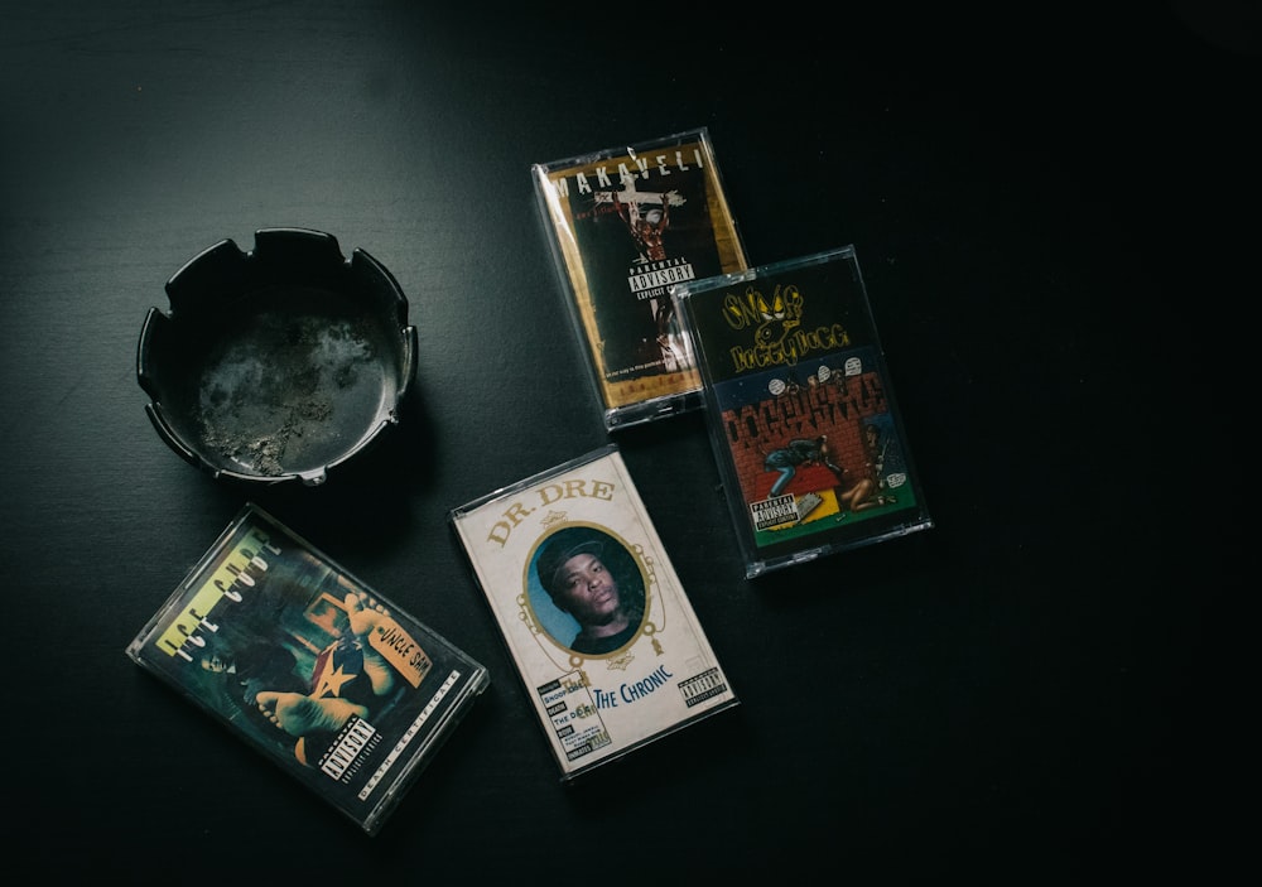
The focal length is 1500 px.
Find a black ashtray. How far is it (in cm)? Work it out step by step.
Pixel: (278, 357)
Endpoints: (147, 405), (406, 312)
Size in pixels = √((406 − 147)² + (405 − 312)²) = 275 px
Actual size ≈ 9.7 cm
Depth = focal length × actual size ÷ size in pixels = 1500 × 9.7 ÷ 275 = 52.9 cm
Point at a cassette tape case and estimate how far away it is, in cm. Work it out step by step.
Pixel: (311, 665)
Endpoints: (184, 582), (434, 751)
Size in pixels = √((434 − 184)² + (751 − 582)²) = 302 px
Actual size ≈ 10.5 cm
Depth = focal length × actual size ÷ size in pixels = 1500 × 10.5 ÷ 302 = 52.2 cm
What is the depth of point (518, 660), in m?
0.525
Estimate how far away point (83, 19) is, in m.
0.547
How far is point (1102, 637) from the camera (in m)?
0.552
